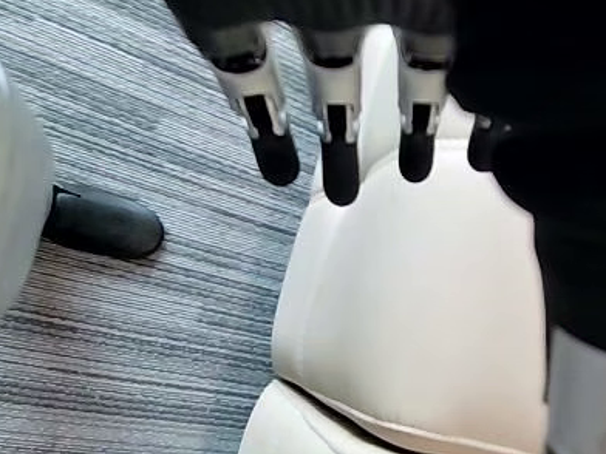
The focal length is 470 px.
**Question:** Estimate how far from the lens the surface at x=215, y=108 is. I need it in cm.
**Answer:** 64.6

**Question:** Note to self: check how much farther the surface at x=57, y=221 is from the camera than the surface at x=577, y=348. I need it in cm.
**Answer:** 50.7

**Question:** For the surface at x=155, y=216 and the surface at x=351, y=20, whose distance to the camera is larger?
**Answer:** surface at x=155, y=216

**Question:** Compute the norm of the vector from the surface at x=351, y=20 to the surface at x=149, y=150. I need it in cm.
**Answer:** 57.8

**Question:** Check whether the distance from the camera to the surface at x=149, y=150 exceeds 30 centimeters. (yes/no)
**Answer:** Yes.

**Question:** Need depth of the surface at x=177, y=178 from the camera. I need it in cm.
**Answer:** 62.2

